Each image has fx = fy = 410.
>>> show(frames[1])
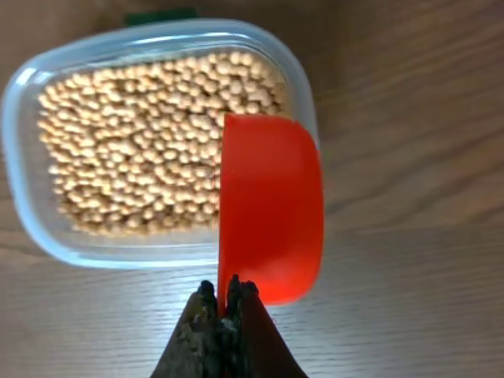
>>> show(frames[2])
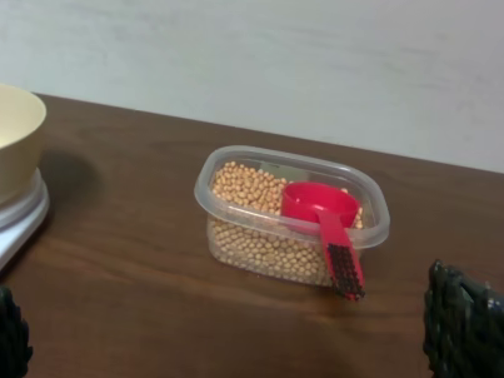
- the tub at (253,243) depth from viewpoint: 0.330 meters
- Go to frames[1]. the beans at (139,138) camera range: 0.214 meters
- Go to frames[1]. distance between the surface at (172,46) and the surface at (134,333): 0.218 meters
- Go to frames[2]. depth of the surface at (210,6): 0.531 meters
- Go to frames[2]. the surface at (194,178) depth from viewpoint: 0.474 meters
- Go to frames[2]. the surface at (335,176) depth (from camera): 0.397 meters
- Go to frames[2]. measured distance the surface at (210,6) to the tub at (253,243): 0.356 meters
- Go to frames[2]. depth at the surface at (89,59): 0.578 meters
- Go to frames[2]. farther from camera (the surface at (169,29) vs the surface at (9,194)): The surface at (169,29)
